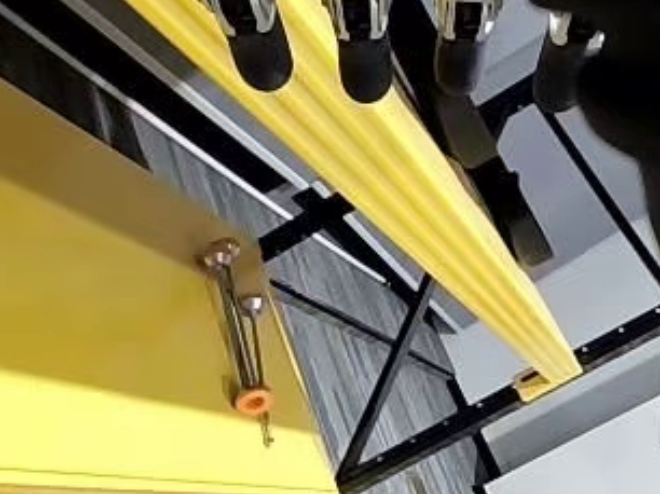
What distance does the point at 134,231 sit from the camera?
2.293 feet

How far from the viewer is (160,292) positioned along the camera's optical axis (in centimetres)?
68.5

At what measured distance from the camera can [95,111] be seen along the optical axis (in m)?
1.058

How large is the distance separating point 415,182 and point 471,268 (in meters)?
0.110

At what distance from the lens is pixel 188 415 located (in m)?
0.622

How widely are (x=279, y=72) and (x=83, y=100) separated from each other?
95.5 centimetres

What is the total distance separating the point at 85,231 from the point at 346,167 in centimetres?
39.9

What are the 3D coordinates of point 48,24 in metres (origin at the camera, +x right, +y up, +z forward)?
(-0.409, 0.325, 1.047)

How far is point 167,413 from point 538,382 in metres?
0.420

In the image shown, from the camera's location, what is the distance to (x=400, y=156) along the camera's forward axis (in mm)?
302

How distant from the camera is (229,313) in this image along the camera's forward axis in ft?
2.531

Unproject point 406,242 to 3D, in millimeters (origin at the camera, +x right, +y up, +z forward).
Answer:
(41, 2, 359)

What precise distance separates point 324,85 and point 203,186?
998 mm

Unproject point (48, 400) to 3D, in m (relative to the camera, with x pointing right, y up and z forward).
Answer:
(-0.194, -0.107, 0.491)

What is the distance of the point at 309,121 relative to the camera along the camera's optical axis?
10.58 inches

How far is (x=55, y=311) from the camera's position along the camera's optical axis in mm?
545

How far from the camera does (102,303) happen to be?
0.597m

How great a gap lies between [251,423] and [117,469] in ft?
0.685
